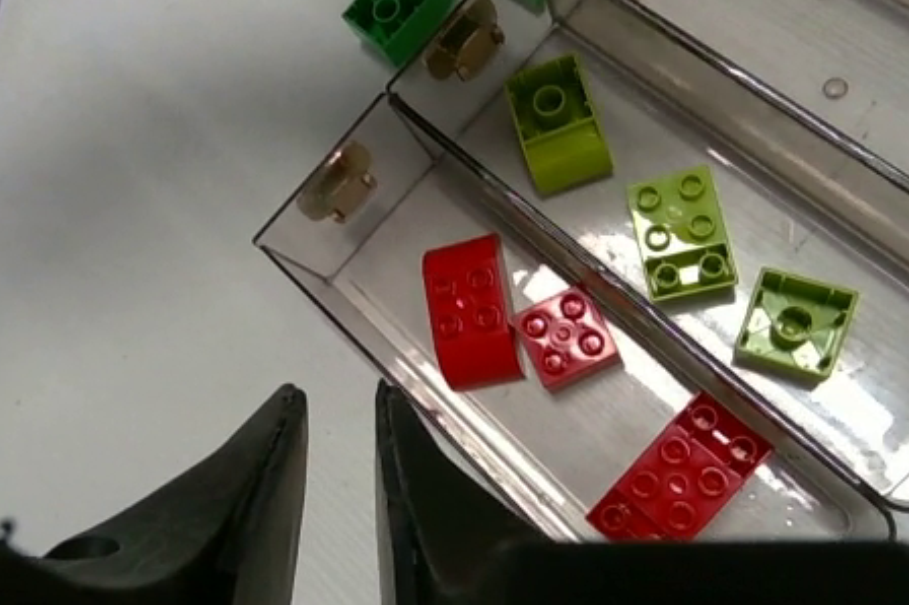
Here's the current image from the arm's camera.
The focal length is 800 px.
Input: How wide is the green lego at [565, 147] where the fingers would close on it? Answer in a sentence.
Output: From the image, the width of the green lego at [565, 147] is estimated at 31 millimetres.
Input: Next: overall length of the green lego at [565, 147]. Answer in a sentence.
Output: Based on the photo, the length of the green lego at [565, 147] is estimated at 51 millimetres.
Input: Which of these two is further from the camera: the green lego at [565, 147], the small square green plastic brick at [800, 315]? Answer in a sentence.
Output: Between the green lego at [565, 147] and the small square green plastic brick at [800, 315], the object deeper in the scene is the green lego.
